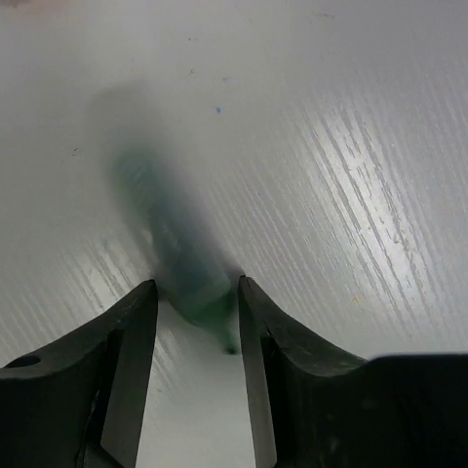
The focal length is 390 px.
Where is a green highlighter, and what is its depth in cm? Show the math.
Location: (196, 285)
Endpoints: (120, 151), (235, 352)
Size in pixels = √((235 − 120)² + (352 − 151)²) = 232 px
Actual size ≈ 9.0 cm
Distance from the camera = focal length × actual size / size in pixels = 390 × 9.0 / 232 = 15.1 cm
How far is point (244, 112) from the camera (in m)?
0.136
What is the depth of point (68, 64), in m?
0.133
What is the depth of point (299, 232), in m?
0.145
